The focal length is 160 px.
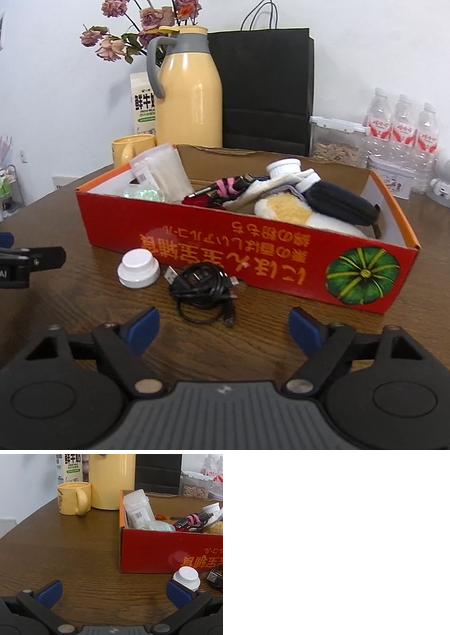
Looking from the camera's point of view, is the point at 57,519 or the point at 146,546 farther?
the point at 57,519

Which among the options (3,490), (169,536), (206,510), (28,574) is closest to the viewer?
(169,536)

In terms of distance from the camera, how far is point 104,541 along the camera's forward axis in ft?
1.02

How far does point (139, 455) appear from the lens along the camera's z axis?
50.7 cm

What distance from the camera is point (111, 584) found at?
215 mm

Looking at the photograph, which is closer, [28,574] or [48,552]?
[28,574]

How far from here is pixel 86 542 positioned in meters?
0.31

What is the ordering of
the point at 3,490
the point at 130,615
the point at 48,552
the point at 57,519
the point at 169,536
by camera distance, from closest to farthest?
the point at 130,615
the point at 169,536
the point at 48,552
the point at 57,519
the point at 3,490

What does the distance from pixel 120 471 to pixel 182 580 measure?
337mm

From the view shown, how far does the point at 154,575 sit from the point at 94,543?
0.427 ft

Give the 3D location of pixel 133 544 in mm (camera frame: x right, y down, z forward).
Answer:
(28, 0, 203)

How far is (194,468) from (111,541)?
555mm

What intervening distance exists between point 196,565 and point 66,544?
232 mm

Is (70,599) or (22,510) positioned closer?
(70,599)

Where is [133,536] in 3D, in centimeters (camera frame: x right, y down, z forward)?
(2.6, -0.9, 19.7)

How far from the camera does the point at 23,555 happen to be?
0.27m

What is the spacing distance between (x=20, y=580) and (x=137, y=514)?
21.9 centimetres

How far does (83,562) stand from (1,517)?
0.88 meters

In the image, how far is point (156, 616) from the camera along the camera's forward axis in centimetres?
16.8

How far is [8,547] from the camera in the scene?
29.0 cm

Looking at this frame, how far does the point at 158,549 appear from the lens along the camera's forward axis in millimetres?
205

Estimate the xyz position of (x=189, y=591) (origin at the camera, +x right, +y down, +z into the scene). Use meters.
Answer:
(0.055, 0.034, 0.103)

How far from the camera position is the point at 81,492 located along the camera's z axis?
1.253ft
